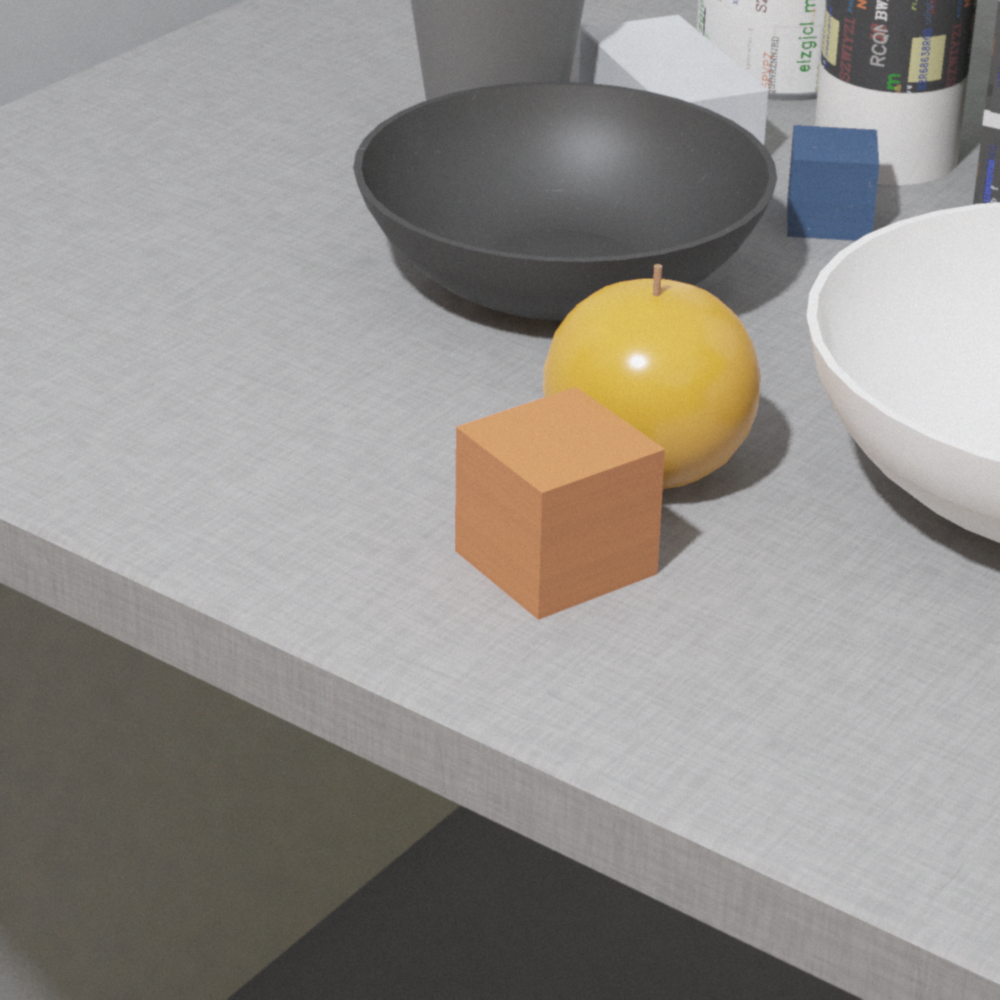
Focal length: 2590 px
[request] How much deeper does the point at (309, 837) sit in the image than the cube @ (832, 182)? Answer in a sentence.
[reply] Compared with the cube @ (832, 182), the point at (309, 837) is farther from the lens by 720mm.
[request] How much deeper does the bowl @ (561, 191) sit in the image than the point at (683, 315)? Answer in a sentence.
[reply] Compared with the point at (683, 315), the bowl @ (561, 191) is farther from the lens by 197mm.
[request] How much deeper does the point at (944, 6) sit in the image than the block @ (558, 501)? Answer in a sentence.
[reply] Compared with the block @ (558, 501), the point at (944, 6) is farther from the lens by 247mm.
